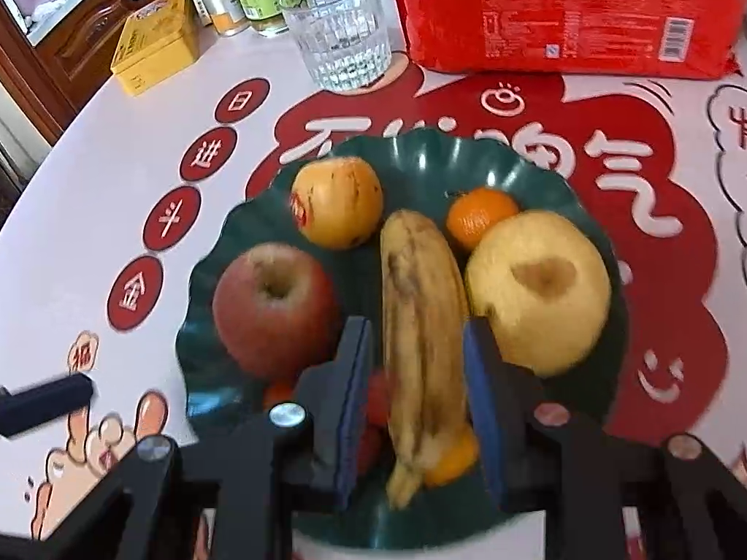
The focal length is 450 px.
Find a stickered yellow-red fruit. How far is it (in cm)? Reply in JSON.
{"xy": [335, 200], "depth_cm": 22.7}
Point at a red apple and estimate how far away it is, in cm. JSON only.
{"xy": [274, 302], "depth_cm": 19.1}
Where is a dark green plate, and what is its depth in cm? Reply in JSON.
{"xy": [424, 167], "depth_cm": 27.2}
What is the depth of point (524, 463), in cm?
7.1
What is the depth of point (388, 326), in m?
0.173
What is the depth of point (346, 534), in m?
0.156
